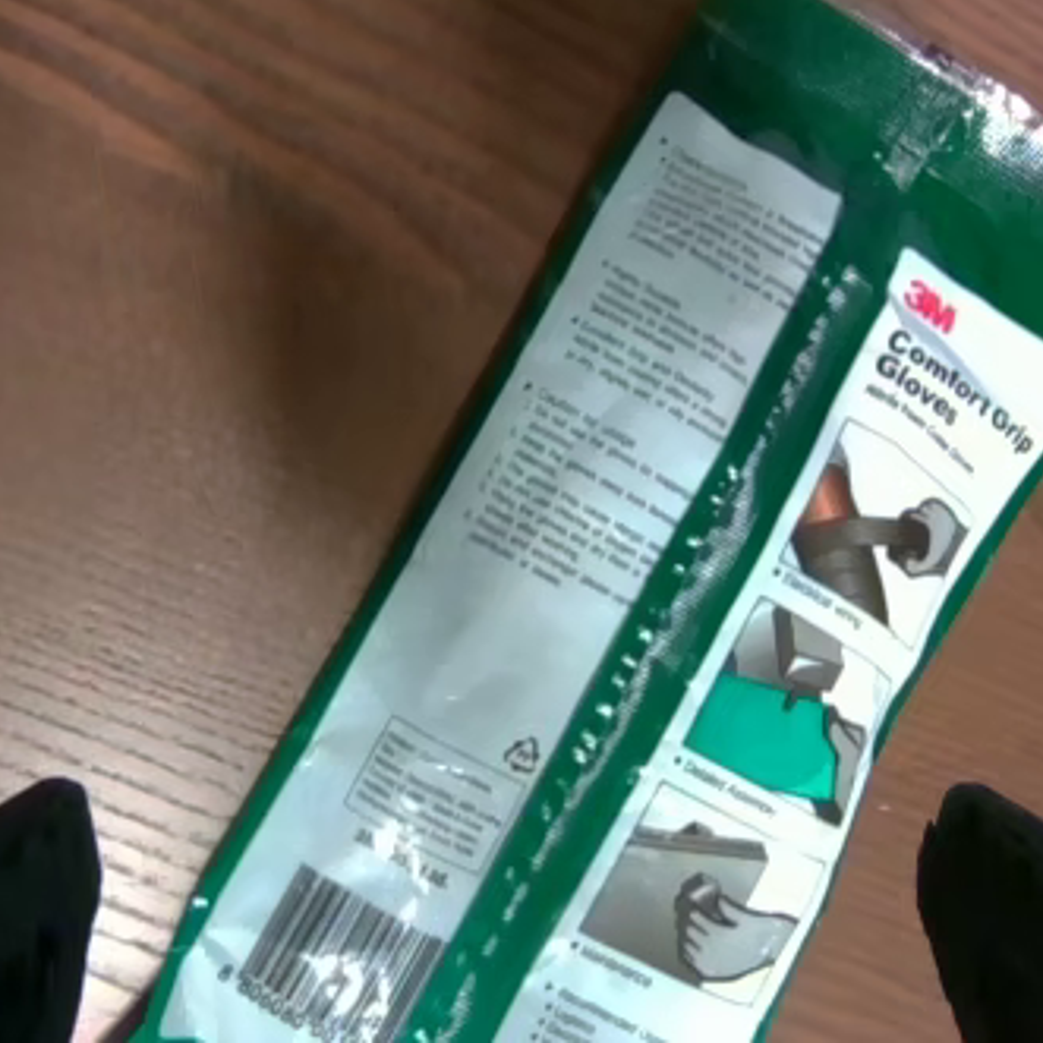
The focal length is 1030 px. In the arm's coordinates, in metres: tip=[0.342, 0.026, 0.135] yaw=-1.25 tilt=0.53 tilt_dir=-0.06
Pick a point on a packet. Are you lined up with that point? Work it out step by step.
Packet: pixel (855, 269)
Where the gripper would land: (370, 646)
Gap right in the picture ≈ 0.113 m
Gap up in the picture ≈ 0.088 m
Picture right, in the arm's axes = (cos(yaw), sin(yaw)) = (cos(-1.25), sin(-1.25)) = (0.315, -0.949)
Picture up, in the arm's axes = (-sin(yaw), cos(yaw)) = (0.949, 0.315)
Move = gap right × picture right + gap up × picture up = 0.113 × (0.315, -0.949) + 0.088 × (0.949, 0.315) = (0.119, -0.080) m
Goal = tip + move = (0.342, 0.026) + (0.119, -0.080) = (0.461, -0.054) m
Length of the move = √(0.119² + (-0.080)²) = 0.143 m
Lined up (within 0.02 m)? 0.143 ≥ 0.02, so no
